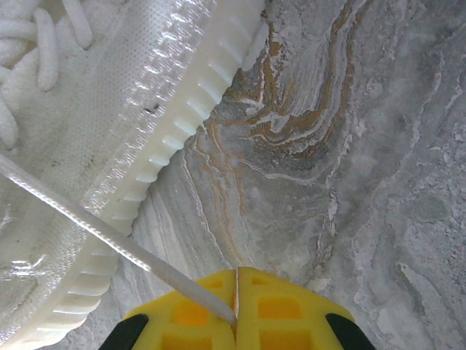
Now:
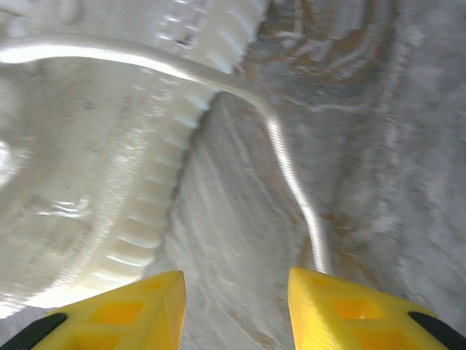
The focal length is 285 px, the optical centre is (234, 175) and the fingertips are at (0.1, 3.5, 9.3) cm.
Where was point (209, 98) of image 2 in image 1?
[170, 155]
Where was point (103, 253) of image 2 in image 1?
[49, 308]
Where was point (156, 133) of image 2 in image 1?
[115, 193]
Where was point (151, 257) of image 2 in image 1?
[97, 302]
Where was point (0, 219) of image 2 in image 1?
out of view
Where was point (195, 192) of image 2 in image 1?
[148, 238]
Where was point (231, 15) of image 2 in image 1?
[200, 87]
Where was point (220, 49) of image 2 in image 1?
[186, 117]
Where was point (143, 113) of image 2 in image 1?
[105, 174]
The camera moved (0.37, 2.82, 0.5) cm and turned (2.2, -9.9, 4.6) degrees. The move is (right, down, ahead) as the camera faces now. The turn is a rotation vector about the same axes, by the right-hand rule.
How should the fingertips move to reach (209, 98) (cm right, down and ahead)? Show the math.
In image 1: (170, 155)
Lens distortion: small
With the camera's turn undone = (170, 155) rotated by (-2.2, 9.9, -4.6) degrees = (219, 169)
Parallax in y = 169 − 98 = 71 px
Pixels from centre = 169 − 175 = -6 px
Depth = (focal length × move down − pixels from centre × move ahead) / parallax = (285 × 2.82 − (-6) × 0.5) / 71 = (803.7 − (-3)) / 71 = 806.7 / 71 = 11.4 cm
Right of the camera = (x − centre x) × depth / focal length = (209 − 234) × 11.4 / 285 = -1.0 cm
Down from the camera = (y − centre y) × depth / focal length = (98 − 175) × 11.4 / 285 = -3.1 cm
Offset = (right, down, depth) − fingertips = (-1.0, -3.1, 11.4) − (0.1, 3.5, 9.3) = (-1.1, -6.6, 2.1) cm
Between the fingers? no
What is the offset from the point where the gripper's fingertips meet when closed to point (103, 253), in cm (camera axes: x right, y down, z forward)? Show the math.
In image 1: (49, 308)
Lens distortion: small
With the camera's turn undone = (49, 308) rotated by (-2.2, 9.9, -4.6) degrees = (120, 321)
Parallax in y = 321 − 253 = 68 px
Pixels from centre = 321 − 175 = 146 px
Depth = (focal length × move down − pixels from centre × move ahead) / parallax = (285 × 2.82 − 146 × 0.5) / 68 = (803.7 − 73) / 68 = 730.7 / 68 = 10.7 cm
Right of the camera = (x − centre x) × depth / focal length = (103 − 234) × 10.7 / 285 = -4.9 cm
Down from the camera = (y − centre y) × depth / focal length = (253 − 175) × 10.7 / 285 = 2.9 cm
Offset = (right, down, depth) − fingertips = (-4.9, 2.9, 10.7) − (0.1, 3.5, 9.3) = (-5.0, -0.6, 1.4) cm
Between the fingers? no
